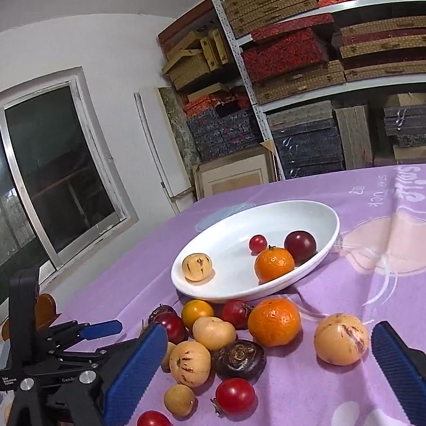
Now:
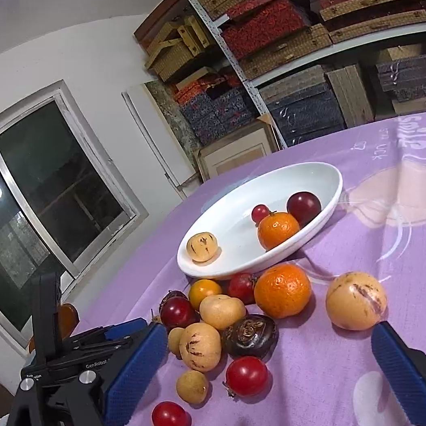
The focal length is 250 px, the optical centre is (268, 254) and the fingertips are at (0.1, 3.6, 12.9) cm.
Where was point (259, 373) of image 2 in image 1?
[248, 394]
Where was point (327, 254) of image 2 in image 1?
[317, 293]
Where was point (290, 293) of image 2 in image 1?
[283, 325]
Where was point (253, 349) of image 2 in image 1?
[242, 371]
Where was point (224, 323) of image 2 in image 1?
[216, 344]
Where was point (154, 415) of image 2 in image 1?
[140, 422]
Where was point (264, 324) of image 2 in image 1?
[254, 350]
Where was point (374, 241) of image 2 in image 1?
[362, 287]
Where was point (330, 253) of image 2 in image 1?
[321, 293]
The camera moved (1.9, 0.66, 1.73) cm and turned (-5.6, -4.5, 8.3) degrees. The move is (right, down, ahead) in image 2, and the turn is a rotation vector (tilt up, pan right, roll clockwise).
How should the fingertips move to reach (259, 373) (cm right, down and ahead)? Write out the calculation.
Match in image 1: (248, 394)
Lens distortion: large, but it mostly cancels out here
Corrected for the turn = (248, 394) rotated by (5.6, 4.5, -8.3) degrees = (286, 363)
Disparity in x = 286 - 259 = 27 px
Pixels from centre = 286 - 268 = 18 px
Depth = (focal length × move right - pixels from centre × move ahead) / disparity = (250 × 1.9 - 18 × 1.73) / 27 = (475 - 31.14) / 27 = 443.86 / 27 = 16.4 cm
Right of the camera ≈ -0.6 cm
Down from the camera ≈ 8.5 cm
Offset = (right, down, depth) - fingertips = (-0.6, 8.5, 16.4) - (0.1, 3.6, 12.9) = (-0.7, 4.9, 3.5) cm
Would the fingertips close on that exact spot? no
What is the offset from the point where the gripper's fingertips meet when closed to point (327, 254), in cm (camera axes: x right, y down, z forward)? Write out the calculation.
Match in image 1: (317, 293)
Lens distortion: small
Corrected for the turn = (317, 293) rotated by (5.6, 4.5, -8.3) degrees = (341, 260)
Disparity in x = 341 - 327 = 14 px
Pixels from centre = 341 - 268 = 73 px
Depth = (focal length × move right - pixels from centre × move ahead) / disparity = (250 × 1.9 - 73 × 1.73) / 14 = (475 - 126.29) / 14 = 348.71 / 14 = 24.9 cm
Right of the camera = (x - centre x) × depth / focal length = (327 - 268) × 24.9 / 250 = 5.9 cm
Down from the camera = (y - centre y) × depth / focal length = (254 - 254) × 24.9 / 250 = 0.0 cm
Offset = (right, down, depth) - fingertips = (5.9, 0.0, 24.9) - (0.1, 3.6, 12.9) = (5.8, -3.6, 12.0) cm
Would the fingertips close on that exact spot? no
